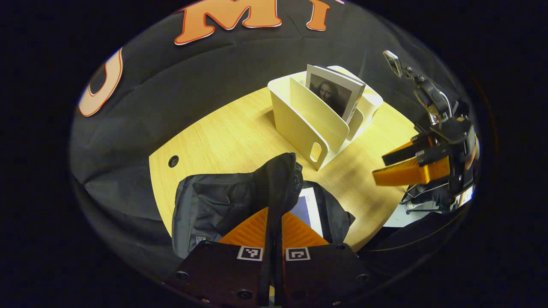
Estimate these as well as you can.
What's the range from the camera to point (308, 104)? Use centimetres. Format: JSON Answer: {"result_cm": 35}
Does point (338, 110) appear deeper in the image than point (320, 130)? Format: JSON Answer: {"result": false}
From where the camera is, is point (338, 114) the more distant one compared to point (237, 76)? Format: JSON Answer: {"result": false}
